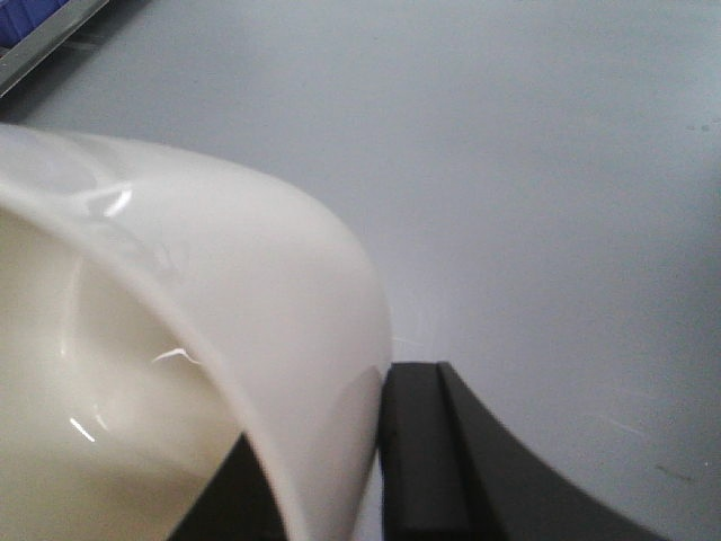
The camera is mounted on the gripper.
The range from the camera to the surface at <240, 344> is 0.08 meters.
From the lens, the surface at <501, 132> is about 1.62 meters away.
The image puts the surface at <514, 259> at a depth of 1.32 meters.
